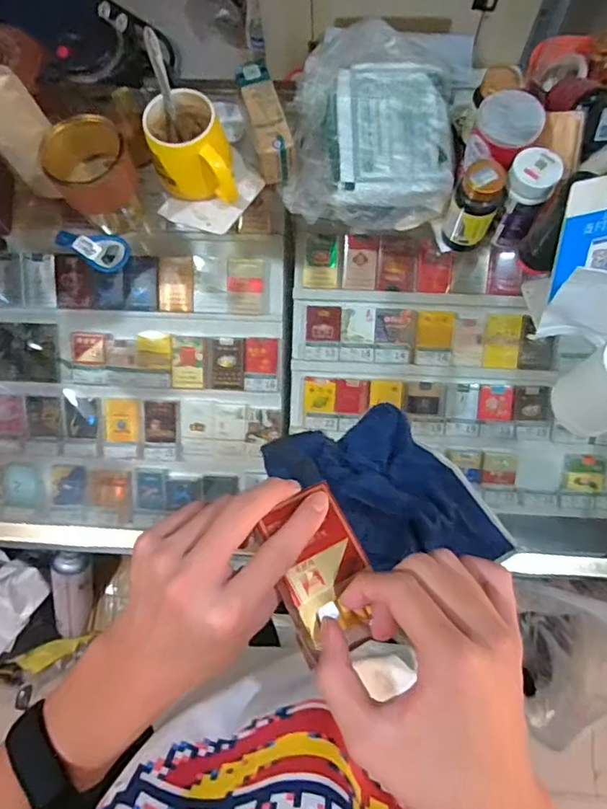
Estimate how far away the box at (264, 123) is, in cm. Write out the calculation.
Endpoints: (251, 62), (283, 182)
Real span ≈ 14.8 cm
Apparent span = √((283 − 251)² + (182 − 62)²) = 124 px
Focal length ≈ 540 px
Distance from the camera = focal length × real span / apparent span = 540 × 14.8 / 124 = 64.5 cm
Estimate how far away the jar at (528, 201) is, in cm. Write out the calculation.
Endpoints: (549, 150), (492, 244)
Real span ≈ 11.8 cm
Apparent span = √((549 − 492)² + (244 − 150)²) = 110 px
Distance from the camera = focal length × real span / apparent span = 540 × 11.8 / 110 = 57.9 cm
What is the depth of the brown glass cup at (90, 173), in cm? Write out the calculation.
Endpoints: (104, 117), (104, 232)
Real span ≈ 13.3 cm
Apparent span = 232 − 117 = 115 px
Distance from the camera = focal length × real span / apparent span = 540 × 13.3 / 115 = 62.5 cm
